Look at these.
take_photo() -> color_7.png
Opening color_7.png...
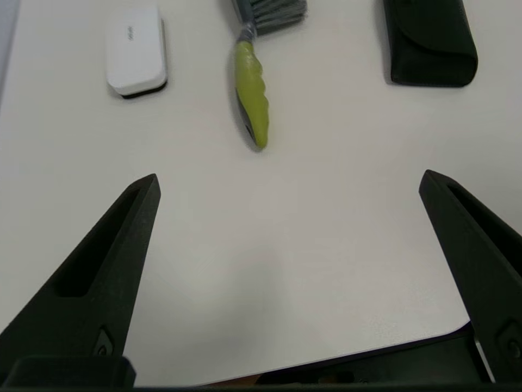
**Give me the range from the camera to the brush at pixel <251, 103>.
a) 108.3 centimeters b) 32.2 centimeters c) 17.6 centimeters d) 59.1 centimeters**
b

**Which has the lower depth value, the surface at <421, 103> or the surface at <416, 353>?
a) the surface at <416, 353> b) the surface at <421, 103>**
a

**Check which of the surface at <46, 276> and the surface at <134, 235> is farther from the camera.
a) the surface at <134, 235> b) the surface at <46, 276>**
b

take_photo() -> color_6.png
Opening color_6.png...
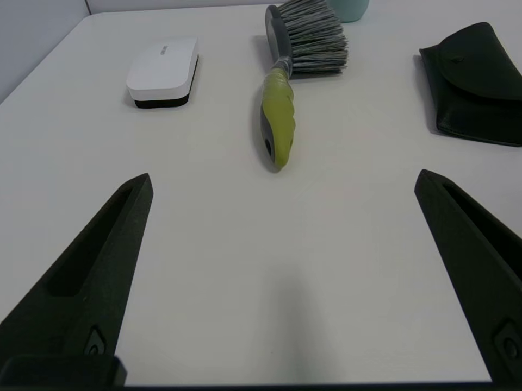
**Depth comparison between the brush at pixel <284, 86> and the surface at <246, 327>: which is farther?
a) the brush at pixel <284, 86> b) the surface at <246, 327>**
a

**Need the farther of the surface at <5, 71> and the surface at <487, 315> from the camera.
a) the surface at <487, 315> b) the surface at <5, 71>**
b

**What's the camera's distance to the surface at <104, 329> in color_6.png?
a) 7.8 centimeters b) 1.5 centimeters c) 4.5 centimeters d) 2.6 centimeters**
a

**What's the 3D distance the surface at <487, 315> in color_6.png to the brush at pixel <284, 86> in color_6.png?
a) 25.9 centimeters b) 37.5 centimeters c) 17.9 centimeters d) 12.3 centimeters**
a

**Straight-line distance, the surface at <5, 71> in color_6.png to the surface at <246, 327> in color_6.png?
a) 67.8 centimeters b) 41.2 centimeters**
b

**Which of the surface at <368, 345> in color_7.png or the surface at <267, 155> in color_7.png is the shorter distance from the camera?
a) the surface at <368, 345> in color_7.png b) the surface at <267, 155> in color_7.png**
a

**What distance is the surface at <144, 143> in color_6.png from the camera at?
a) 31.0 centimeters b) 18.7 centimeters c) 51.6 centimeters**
a

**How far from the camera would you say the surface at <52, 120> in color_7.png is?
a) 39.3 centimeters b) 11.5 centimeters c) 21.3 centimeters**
a

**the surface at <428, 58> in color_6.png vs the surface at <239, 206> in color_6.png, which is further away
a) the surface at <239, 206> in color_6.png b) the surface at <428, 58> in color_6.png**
b

